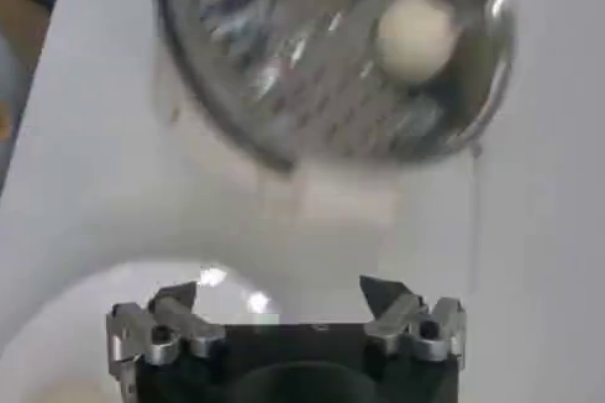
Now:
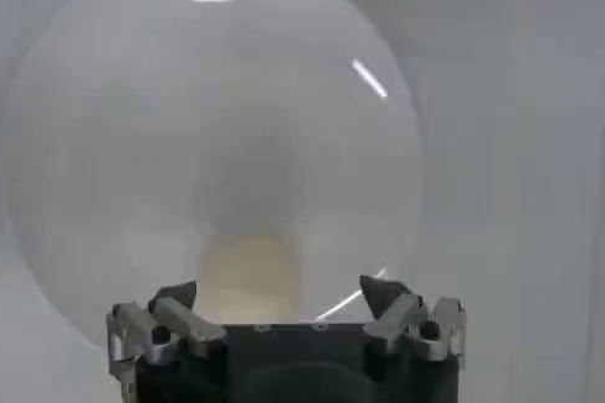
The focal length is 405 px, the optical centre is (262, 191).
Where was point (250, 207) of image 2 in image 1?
out of view
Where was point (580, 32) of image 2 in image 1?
[442, 292]
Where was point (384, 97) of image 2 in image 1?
hidden
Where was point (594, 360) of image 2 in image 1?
out of view
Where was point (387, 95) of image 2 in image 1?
hidden
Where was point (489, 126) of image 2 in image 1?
hidden
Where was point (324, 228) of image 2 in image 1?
out of view
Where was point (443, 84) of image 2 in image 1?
hidden
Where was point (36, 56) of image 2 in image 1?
[14, 342]
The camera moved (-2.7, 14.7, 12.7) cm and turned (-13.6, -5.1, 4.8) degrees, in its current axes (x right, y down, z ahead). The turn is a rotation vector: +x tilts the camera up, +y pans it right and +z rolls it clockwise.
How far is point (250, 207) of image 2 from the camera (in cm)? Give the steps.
Same point in image 1: out of view, so can't triangulate
Estimated depth ≈ 32.0 cm
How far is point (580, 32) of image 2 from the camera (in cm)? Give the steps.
Same point in image 1: (442, 292)
Lens distortion: too large to triangulate
Estimated depth ≈ 40.5 cm
